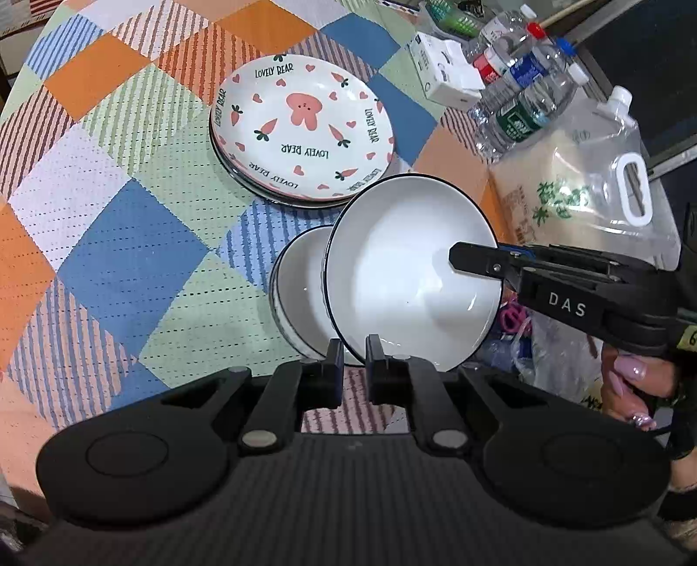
From the camera, how far is the plates at pixel (301, 131)?
~33.1 cm
Along the viewing direction, how far away is pixel (443, 209)?
~19.4 cm
What's the straight distance from the plates at pixel (301, 131) over to pixel (568, 171)?
~34.4 cm
What depth does the camera see pixel (221, 127) at?
~27.3 cm
Checking: how far is pixel (186, 343) from my camera right now?
~25.8 cm
between pixel (539, 379) and pixel (441, 268) which is further from camera
pixel (539, 379)
pixel (568, 171) vs pixel (450, 12), which is further away
pixel (450, 12)
